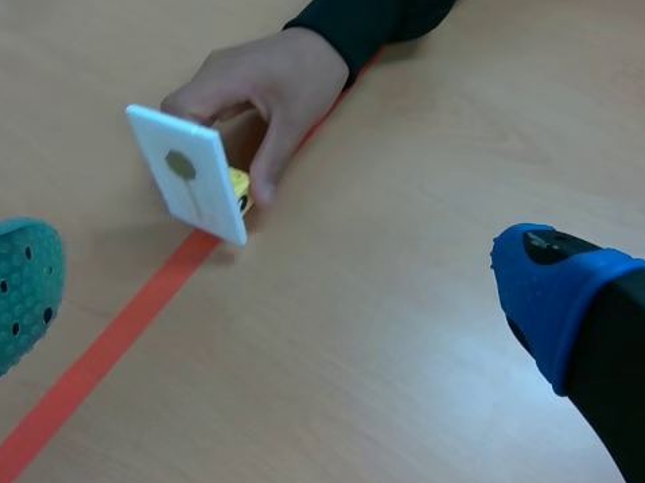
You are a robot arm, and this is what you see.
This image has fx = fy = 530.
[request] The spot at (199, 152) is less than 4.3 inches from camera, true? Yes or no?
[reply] no
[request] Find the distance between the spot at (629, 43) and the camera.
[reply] 420 millimeters
